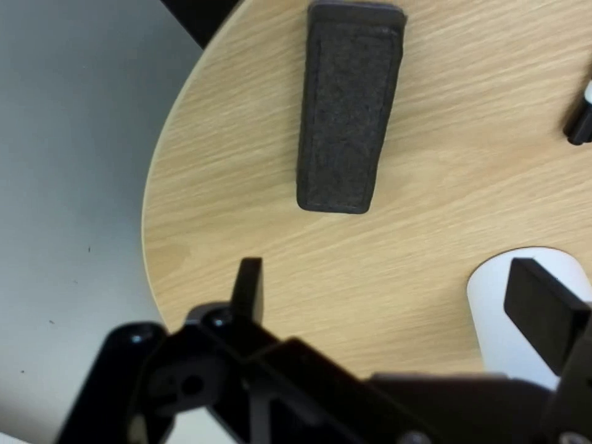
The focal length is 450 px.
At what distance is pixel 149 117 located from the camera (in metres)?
0.672

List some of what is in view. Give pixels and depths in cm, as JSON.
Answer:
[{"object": "bottle", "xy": [492, 314], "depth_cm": 35.3}, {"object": "duster", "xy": [348, 118], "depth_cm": 26.2}]

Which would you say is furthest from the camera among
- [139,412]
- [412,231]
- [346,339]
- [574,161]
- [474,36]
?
[346,339]

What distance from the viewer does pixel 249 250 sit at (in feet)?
1.212

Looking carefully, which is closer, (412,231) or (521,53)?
(521,53)

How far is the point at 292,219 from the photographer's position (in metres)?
0.344

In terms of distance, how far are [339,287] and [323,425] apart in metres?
0.324

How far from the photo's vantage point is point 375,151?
0.276 m

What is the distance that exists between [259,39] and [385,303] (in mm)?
260

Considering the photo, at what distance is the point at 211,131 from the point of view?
29.3cm

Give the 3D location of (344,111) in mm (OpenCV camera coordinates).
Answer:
(28, -63, 260)

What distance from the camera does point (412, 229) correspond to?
13.66 inches

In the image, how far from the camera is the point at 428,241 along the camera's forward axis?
35.6 centimetres

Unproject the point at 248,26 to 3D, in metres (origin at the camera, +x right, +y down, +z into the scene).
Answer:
(-0.026, -0.107, 0.247)

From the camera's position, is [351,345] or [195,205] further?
[351,345]

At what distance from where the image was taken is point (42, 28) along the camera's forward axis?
0.574m

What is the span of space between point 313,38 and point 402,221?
160mm

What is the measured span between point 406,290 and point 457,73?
0.656ft
